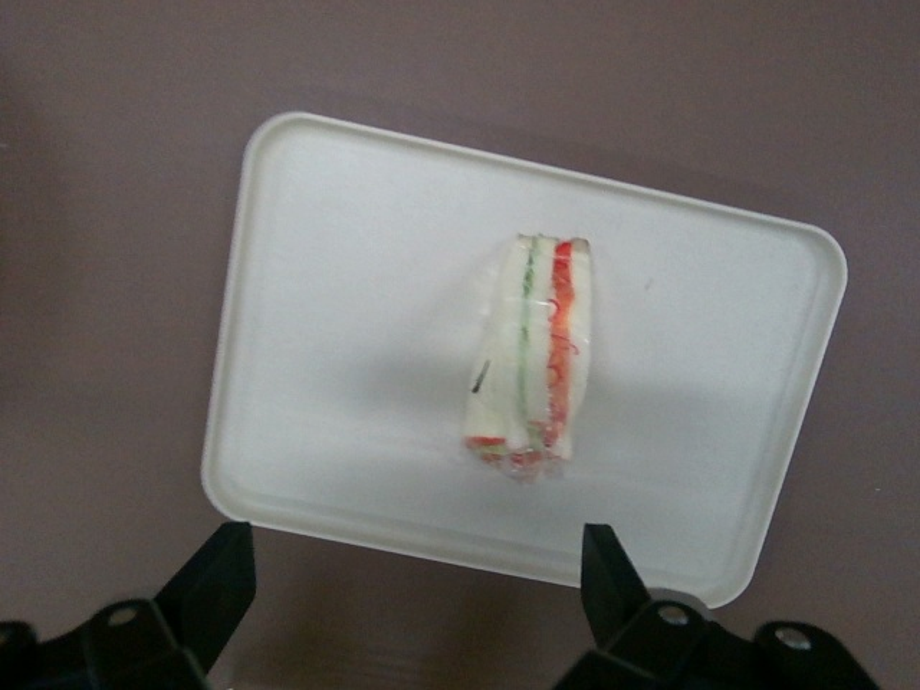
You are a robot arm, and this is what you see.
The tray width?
0.268m.
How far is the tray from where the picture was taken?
0.347m.
